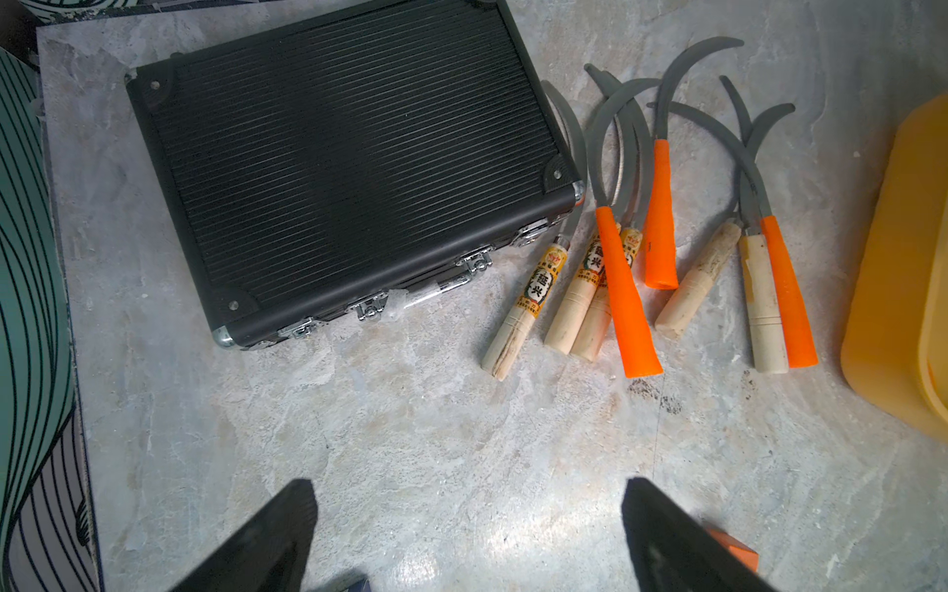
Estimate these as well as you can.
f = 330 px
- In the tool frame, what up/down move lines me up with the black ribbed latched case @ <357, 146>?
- 72 mm up
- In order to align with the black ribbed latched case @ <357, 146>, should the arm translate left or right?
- Left
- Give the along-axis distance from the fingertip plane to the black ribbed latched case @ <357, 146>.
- 211 mm
